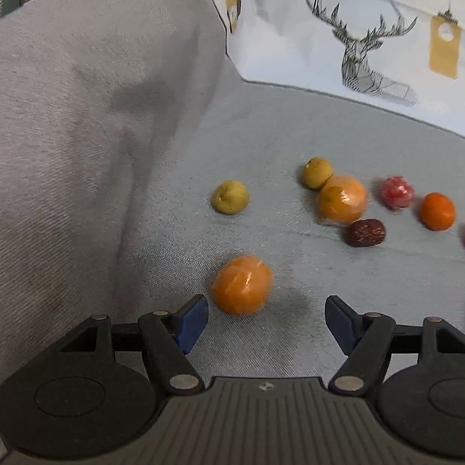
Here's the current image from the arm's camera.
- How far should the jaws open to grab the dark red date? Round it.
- 0.02m or so.
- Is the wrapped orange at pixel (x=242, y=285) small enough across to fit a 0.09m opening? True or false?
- True
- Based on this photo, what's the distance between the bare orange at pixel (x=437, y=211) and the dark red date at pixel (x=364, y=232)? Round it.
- Approximately 0.09m.
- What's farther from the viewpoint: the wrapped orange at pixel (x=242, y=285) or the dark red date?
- Looks like the dark red date.
